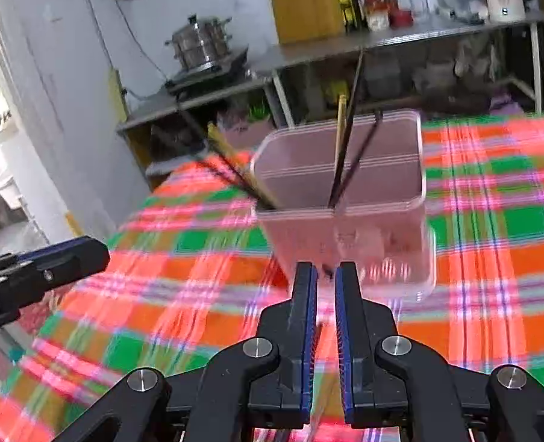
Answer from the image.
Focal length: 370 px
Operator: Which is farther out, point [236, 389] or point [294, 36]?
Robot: Point [294, 36] is the farther one.
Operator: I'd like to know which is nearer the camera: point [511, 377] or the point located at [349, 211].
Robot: Should be point [511, 377].
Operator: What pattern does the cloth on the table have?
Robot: It has a multicolored plaid pattern of crossing stripes and checks.
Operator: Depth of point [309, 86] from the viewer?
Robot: The depth is 157.3 cm.
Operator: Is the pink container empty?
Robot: No, it isn't.
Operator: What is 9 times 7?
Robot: 63
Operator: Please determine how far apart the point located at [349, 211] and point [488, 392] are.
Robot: roughly 22.2 cm
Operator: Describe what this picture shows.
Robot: A black gripper points toward a pale pink container holding several long thin utensils on a colorful tablecloth, with a metal pot and other kitchen items on a shelf behind it.
